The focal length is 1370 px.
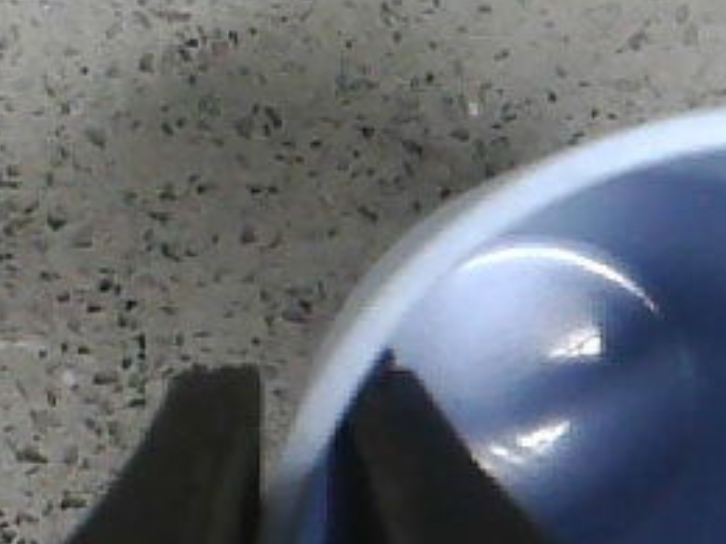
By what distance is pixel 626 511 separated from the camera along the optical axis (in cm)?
19.1

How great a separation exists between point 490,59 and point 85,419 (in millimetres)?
87

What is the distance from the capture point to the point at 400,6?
0.22 meters

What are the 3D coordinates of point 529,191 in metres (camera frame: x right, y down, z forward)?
(0.014, -0.007, 0.113)

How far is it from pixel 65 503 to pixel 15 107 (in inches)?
2.43

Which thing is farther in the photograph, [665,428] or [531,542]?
[665,428]

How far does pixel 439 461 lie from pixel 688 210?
7.0 centimetres

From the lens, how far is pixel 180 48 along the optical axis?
0.22 m

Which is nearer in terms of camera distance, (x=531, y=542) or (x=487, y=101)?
(x=531, y=542)

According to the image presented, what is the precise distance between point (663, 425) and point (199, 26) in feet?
0.31

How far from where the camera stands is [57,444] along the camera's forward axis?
0.21 metres

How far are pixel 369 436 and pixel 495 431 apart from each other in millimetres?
87

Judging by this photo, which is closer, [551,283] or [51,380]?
[551,283]

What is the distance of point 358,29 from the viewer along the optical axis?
0.22m

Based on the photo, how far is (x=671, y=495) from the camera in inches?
7.44

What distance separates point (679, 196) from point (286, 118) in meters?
0.08

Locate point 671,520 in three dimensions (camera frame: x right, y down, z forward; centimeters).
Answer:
(4.0, 3.2, 18.7)

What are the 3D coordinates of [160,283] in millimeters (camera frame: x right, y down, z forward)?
(-32, 2, 215)

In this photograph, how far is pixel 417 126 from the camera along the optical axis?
223 millimetres

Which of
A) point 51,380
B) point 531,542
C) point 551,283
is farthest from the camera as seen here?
point 51,380

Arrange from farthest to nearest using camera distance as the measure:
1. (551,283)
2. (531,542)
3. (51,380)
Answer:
(51,380), (551,283), (531,542)

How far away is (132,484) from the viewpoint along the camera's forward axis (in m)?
0.10

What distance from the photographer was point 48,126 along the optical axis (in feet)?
0.70
